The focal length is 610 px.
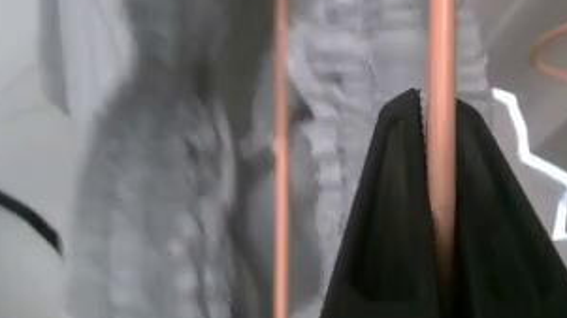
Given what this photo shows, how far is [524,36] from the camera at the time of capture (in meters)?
1.291

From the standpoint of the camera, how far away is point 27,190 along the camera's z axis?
1156 millimetres

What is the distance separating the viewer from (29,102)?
1235 mm

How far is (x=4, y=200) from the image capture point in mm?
1138

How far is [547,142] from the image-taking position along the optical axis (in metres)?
1.343

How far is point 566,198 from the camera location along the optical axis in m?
1.325

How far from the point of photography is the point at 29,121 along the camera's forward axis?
1.218 meters
